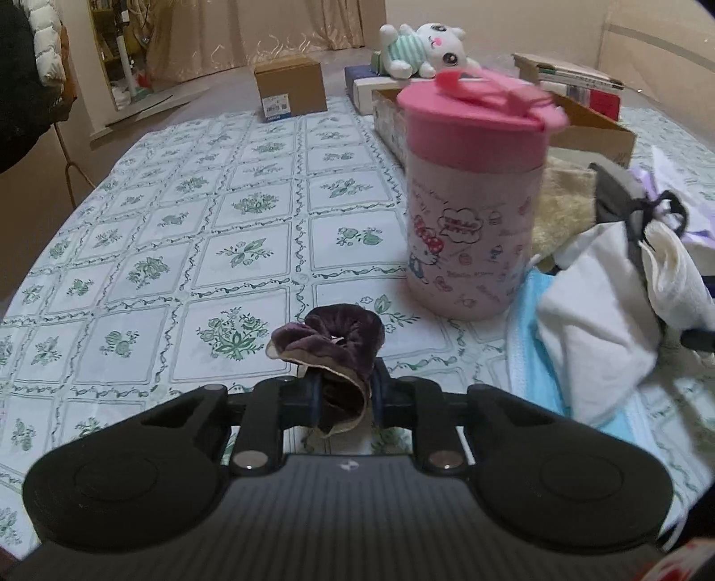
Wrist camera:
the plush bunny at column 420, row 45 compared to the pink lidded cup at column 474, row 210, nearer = the pink lidded cup
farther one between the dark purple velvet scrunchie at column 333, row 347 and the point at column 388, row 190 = the point at column 388, row 190
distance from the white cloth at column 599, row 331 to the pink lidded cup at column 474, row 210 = 0.100 metres
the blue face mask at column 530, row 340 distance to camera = 0.185 metres
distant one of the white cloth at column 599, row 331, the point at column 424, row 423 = the white cloth at column 599, row 331
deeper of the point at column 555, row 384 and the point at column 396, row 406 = the point at column 555, row 384
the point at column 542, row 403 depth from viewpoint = 0.158 metres
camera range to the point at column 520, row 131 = 0.124 metres
